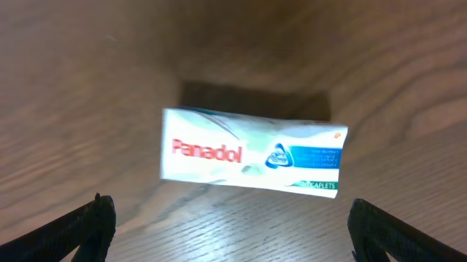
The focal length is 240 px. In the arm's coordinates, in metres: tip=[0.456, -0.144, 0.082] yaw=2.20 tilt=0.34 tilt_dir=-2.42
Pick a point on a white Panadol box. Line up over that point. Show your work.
White Panadol box: at (230, 149)
Going straight down, the gripper lands at: (234, 173)
Gap right in the image ≈ -0.003 m
Gap up in the image ≈ 0.017 m
Image right, in the arm's axes = (cos(yaw), sin(yaw)) = (cos(2.20), sin(2.20)) = (-0.589, 0.808)
Image up, in the arm's axes = (-sin(yaw), cos(yaw)) = (-0.808, -0.589)
Move = gap right × image right + gap up × image up = -0.003 × (-0.589, 0.808) + 0.017 × (-0.808, -0.589) = (-0.012, -0.012) m
New position = tip + move = (0.456, -0.144) + (-0.012, -0.012) = (0.444, -0.156) m
Distance to move = √((-0.012)² + (-0.012)²) = 0.017 m
Lined up to begin with (within 0.02 m)? 0.017 < 0.02, so yes
